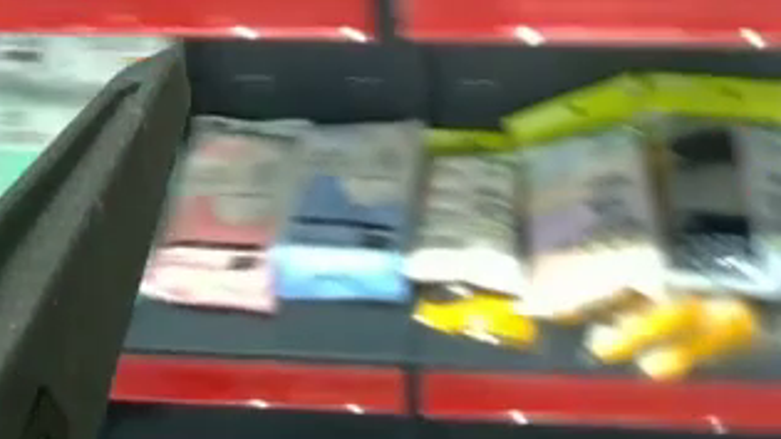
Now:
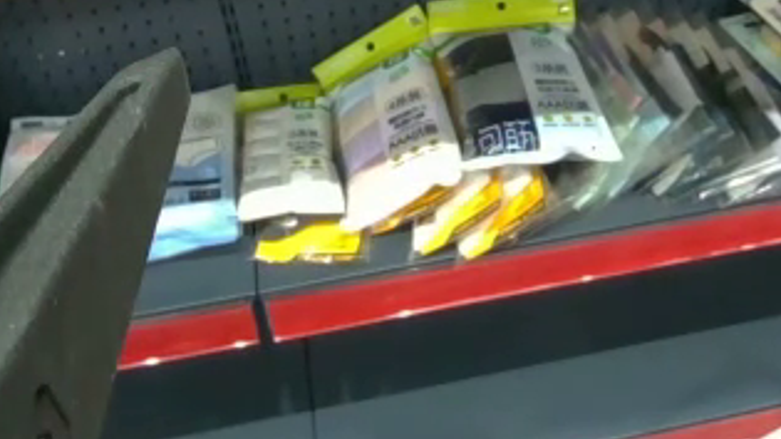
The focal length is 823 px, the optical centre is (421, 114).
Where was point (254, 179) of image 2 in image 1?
[430, 235]
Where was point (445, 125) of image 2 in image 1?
[649, 222]
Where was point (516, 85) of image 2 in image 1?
[739, 193]
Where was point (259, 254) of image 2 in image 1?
[419, 316]
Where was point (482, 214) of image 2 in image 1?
[676, 332]
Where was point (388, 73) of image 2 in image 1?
[591, 144]
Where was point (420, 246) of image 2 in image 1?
[599, 350]
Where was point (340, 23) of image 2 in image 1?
[552, 79]
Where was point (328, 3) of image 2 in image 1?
[538, 55]
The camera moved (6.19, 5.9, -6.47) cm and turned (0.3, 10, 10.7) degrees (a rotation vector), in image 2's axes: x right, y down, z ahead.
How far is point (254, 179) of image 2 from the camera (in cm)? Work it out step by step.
In image 1: (430, 235)
Lens distortion: small
With the camera's turn undone = (430, 235) rotated by (-0.3, -10, -10.7) degrees = (309, 250)
Disparity in y = 250 - 179 = 71 px
Pixels from centre = 250 - 114 = 136 px
Depth = (focal length * move down - pixels from centre * move ahead) / disparity = (823 * 5.9 - 136 * (-6.47)) / 71 = (4855.7 - (-879.92)) / 71 = 5735.62 / 71 = 80.8 cm
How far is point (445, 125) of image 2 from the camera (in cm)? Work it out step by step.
In image 1: (649, 222)
Lens distortion: small
With the camera's turn undone = (649, 222) rotated by (-0.3, -10, -10.7) degrees = (517, 193)
Disparity in x = 517 - 445 = 72 px
Pixels from centre = 517 - 421 = 96 px
Depth = (focal length * move right - pixels from centre * move ahead) / disparity = (823 * 6.19 - 96 * (-6.47)) / 72 = (5094.37 - (-621.12)) / 72 = 5715.49 / 72 = 79.4 cm
